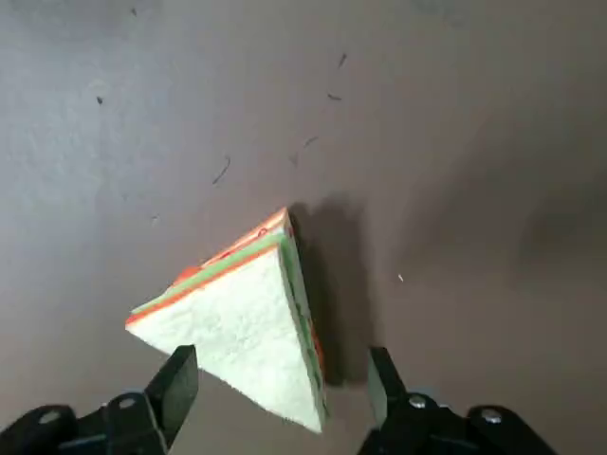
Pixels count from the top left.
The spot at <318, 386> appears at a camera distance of 23.3 cm.
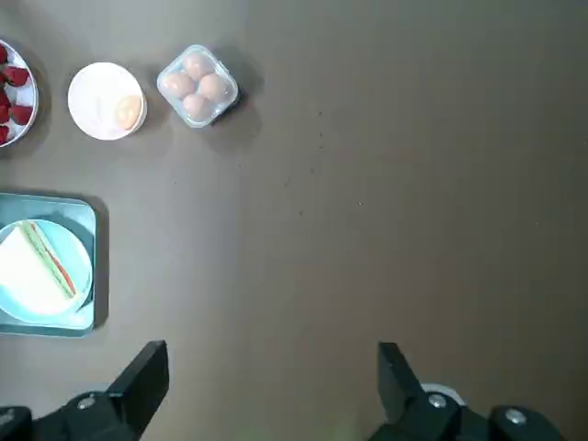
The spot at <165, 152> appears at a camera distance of 60.8 cm.
